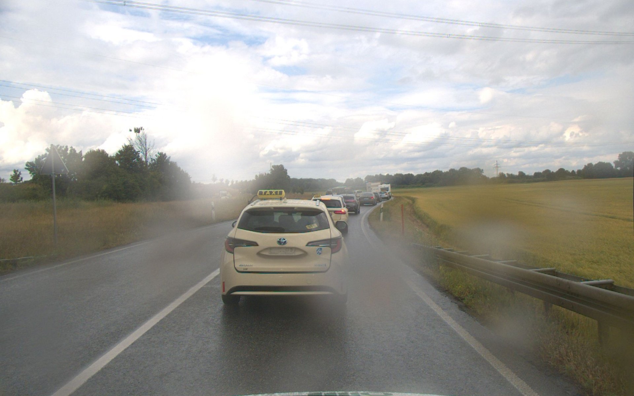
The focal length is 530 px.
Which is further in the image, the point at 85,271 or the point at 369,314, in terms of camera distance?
the point at 85,271

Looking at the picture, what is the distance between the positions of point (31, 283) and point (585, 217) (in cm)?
3520

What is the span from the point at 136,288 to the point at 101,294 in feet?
1.95

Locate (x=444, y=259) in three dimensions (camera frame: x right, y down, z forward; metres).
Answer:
(2.42, 1.21, 10.51)

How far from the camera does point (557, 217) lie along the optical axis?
36.5 metres

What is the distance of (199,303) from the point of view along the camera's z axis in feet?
24.7

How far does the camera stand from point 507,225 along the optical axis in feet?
100.0

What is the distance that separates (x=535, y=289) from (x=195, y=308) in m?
4.16

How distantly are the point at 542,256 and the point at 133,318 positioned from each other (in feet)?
43.3

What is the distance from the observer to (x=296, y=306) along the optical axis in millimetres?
6792

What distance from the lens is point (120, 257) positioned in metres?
13.3

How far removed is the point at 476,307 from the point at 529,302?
34.9 inches

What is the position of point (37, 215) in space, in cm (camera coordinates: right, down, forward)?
(-2365, 164, 4435)

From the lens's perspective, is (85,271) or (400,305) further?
(85,271)

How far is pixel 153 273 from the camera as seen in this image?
415 inches

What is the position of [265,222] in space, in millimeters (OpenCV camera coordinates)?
(-792, 372, 7416)

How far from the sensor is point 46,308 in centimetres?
721

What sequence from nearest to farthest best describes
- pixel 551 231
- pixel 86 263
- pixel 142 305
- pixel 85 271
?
1. pixel 142 305
2. pixel 85 271
3. pixel 86 263
4. pixel 551 231

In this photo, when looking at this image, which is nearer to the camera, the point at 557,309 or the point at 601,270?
the point at 557,309

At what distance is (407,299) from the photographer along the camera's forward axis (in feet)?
26.1

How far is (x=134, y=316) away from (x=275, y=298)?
183 centimetres

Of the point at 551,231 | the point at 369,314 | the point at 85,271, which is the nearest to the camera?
the point at 369,314

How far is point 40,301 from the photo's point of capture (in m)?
7.73
